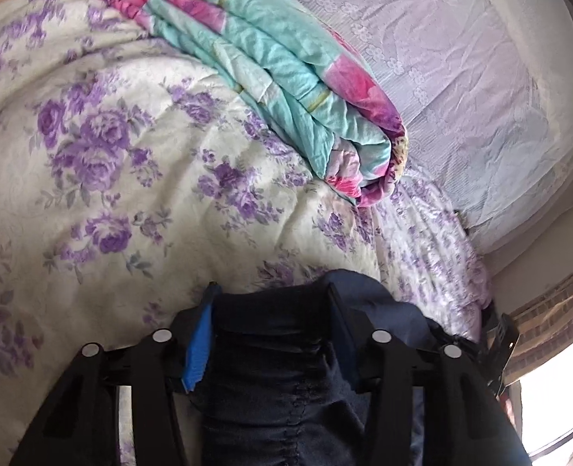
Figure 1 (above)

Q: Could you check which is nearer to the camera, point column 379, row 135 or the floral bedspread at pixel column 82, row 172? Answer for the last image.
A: floral bedspread at pixel column 82, row 172
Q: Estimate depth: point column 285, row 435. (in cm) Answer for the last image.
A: 8.6
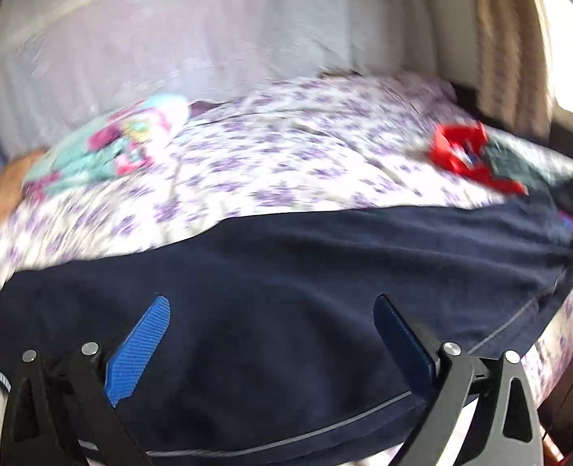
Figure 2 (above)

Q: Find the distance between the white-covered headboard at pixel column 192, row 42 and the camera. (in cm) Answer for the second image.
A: 60.1
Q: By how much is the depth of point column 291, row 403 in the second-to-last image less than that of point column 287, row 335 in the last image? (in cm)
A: 7.3
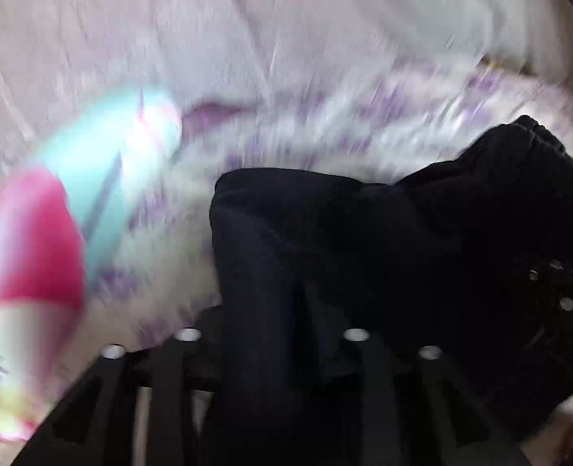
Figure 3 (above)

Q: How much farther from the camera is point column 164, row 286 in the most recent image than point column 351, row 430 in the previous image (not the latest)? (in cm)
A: 4.1
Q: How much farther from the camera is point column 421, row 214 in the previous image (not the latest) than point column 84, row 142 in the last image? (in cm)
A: 11.6
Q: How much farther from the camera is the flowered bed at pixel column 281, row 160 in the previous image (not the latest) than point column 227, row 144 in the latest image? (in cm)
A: 18.1
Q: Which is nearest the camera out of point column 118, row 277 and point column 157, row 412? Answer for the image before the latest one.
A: point column 157, row 412
